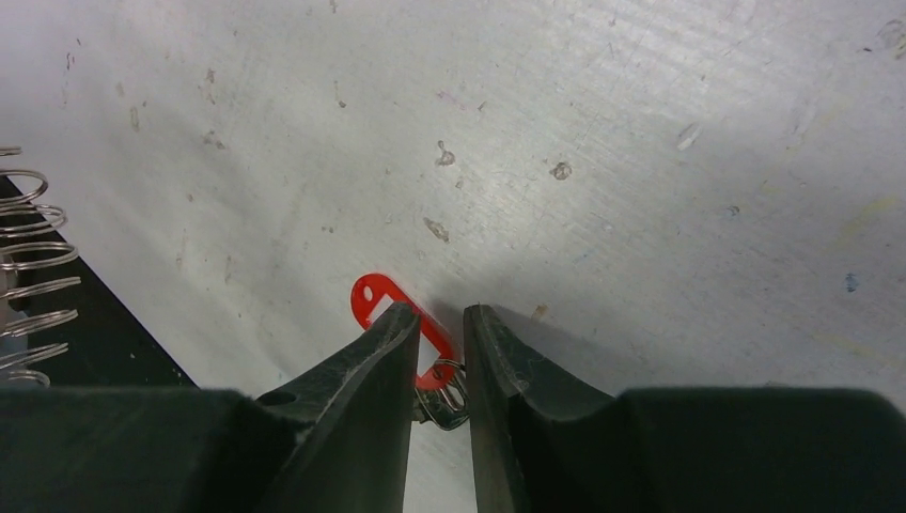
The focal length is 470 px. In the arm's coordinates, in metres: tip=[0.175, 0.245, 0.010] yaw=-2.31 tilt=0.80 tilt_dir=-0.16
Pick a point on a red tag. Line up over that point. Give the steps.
Red tag: pixel (375, 291)
Going straight down, the gripper lands at: (452, 305)
Gap right in the picture ≈ -0.030 m
Gap up in the picture ≈ 0.001 m
Picture right, in the arm's axes = (cos(yaw), sin(yaw)) = (cos(-2.31), sin(-2.31)) = (-0.674, -0.739)
Picture up, in the arm's axes = (-sin(yaw), cos(yaw)) = (0.739, -0.674)
Move = gap right × picture right + gap up × picture up = -0.030 × (-0.674, -0.739) + 0.001 × (0.739, -0.674) = (0.021, 0.021) m
Target = tip + move = (0.175, 0.245) + (0.021, 0.021) = (0.196, 0.266) m
Length of the move = √(0.021² + 0.021²) = 0.030 m
Lined up before moving (within 0.02 m)? 0.030 ≥ 0.02, so no
